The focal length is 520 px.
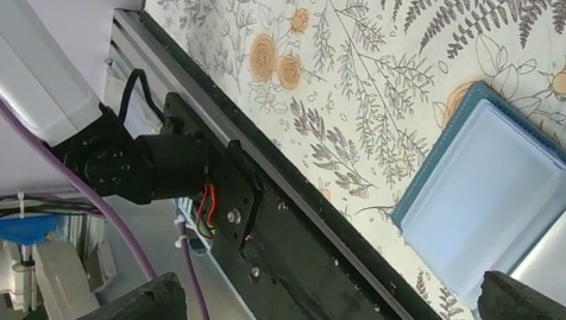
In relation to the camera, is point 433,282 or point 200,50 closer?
point 433,282

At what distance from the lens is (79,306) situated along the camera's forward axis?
2.815ft

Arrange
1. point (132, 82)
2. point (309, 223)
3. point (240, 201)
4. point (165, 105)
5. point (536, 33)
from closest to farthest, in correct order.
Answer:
point (536, 33) → point (309, 223) → point (240, 201) → point (165, 105) → point (132, 82)

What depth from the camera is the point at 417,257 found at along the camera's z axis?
1.037ft

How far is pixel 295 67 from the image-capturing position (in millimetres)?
411

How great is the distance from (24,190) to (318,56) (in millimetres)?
590

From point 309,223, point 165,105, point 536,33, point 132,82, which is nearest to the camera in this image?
point 536,33

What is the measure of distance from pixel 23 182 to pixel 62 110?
0.441 metres

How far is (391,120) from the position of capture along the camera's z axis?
331 millimetres

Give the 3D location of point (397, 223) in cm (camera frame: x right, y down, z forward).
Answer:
(7.4, 4.0, 32.2)

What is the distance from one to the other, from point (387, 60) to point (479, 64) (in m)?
0.069

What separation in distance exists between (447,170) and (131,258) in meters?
0.569

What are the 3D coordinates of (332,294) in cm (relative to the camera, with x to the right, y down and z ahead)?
(3.8, 10.3, 38.5)

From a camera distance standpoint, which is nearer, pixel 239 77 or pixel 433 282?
pixel 433 282

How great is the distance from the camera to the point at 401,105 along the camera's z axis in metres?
0.324

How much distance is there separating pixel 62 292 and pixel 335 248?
658 millimetres

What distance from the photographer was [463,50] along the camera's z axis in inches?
11.25

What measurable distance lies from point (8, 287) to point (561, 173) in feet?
4.707

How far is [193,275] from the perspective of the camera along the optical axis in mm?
551

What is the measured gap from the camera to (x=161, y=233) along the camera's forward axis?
0.648 meters

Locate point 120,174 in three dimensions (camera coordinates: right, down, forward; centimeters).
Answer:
(-13.5, 1.3, 44.9)

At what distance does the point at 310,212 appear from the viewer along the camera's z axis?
41.0cm

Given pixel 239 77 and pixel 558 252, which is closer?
pixel 558 252
